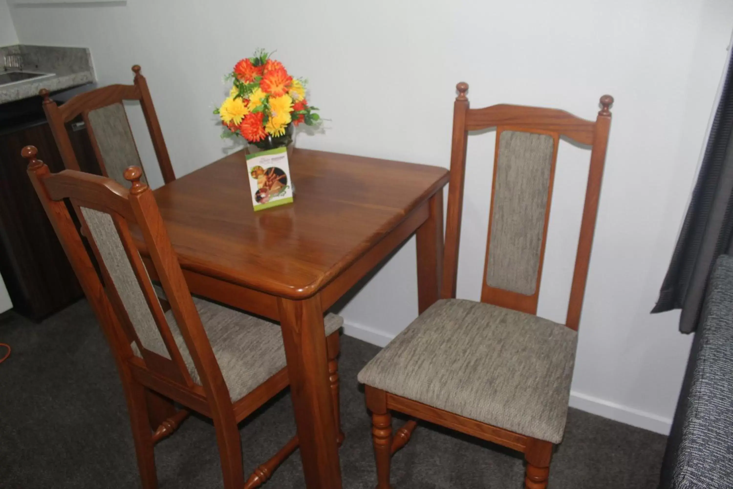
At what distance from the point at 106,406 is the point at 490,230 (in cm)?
154

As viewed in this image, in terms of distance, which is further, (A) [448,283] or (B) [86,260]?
(A) [448,283]

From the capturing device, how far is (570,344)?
1.50m

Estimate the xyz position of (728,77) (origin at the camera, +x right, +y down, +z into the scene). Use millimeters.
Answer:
(834, -384, 1323)

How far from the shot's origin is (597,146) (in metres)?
1.42

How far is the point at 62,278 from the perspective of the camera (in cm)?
261

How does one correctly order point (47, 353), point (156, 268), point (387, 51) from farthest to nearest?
1. point (47, 353)
2. point (387, 51)
3. point (156, 268)

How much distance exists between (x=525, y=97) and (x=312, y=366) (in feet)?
3.17

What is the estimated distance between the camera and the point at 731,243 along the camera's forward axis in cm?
144

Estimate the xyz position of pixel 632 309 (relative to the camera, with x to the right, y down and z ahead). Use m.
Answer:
(0.81, 0.20, 1.74)

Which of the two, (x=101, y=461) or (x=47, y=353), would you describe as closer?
(x=101, y=461)

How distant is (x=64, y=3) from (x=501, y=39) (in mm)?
1964

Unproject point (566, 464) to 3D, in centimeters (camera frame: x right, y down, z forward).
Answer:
(62, 68, 178)

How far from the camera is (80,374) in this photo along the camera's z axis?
2281 mm

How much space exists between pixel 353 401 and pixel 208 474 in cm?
55

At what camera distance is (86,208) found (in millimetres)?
1207

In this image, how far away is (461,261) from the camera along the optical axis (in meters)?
2.00

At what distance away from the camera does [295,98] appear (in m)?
1.53

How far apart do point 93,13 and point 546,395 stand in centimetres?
234

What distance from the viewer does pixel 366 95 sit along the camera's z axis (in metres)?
1.92

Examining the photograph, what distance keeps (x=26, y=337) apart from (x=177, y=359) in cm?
155

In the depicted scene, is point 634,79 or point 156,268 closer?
point 156,268

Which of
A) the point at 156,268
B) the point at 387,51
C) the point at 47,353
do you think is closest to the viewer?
the point at 156,268
